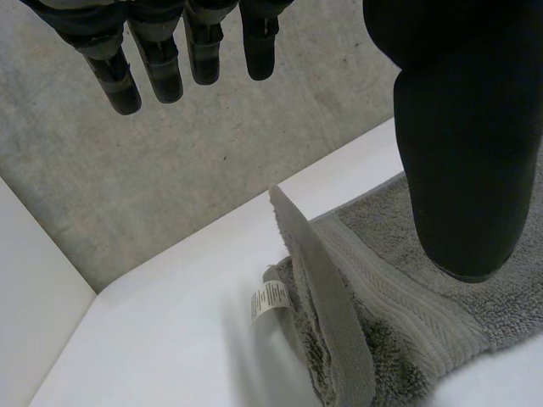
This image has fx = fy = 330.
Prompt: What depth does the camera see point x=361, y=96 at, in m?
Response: It's 0.696 metres away.

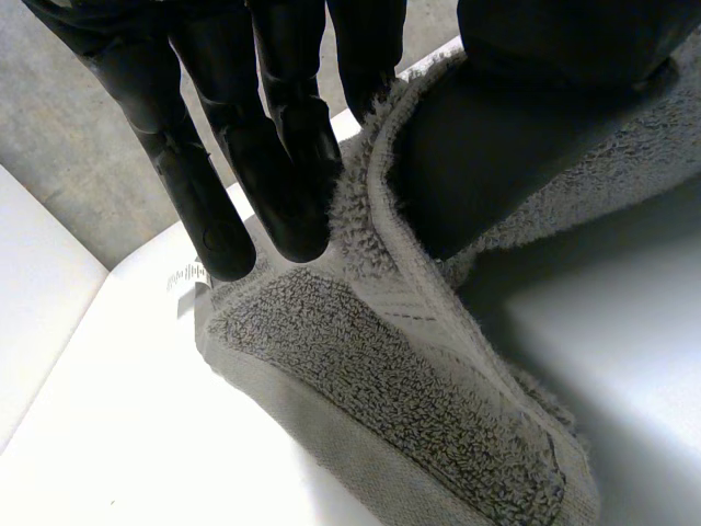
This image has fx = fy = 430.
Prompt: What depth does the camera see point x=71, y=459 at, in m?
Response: It's 0.272 metres away.

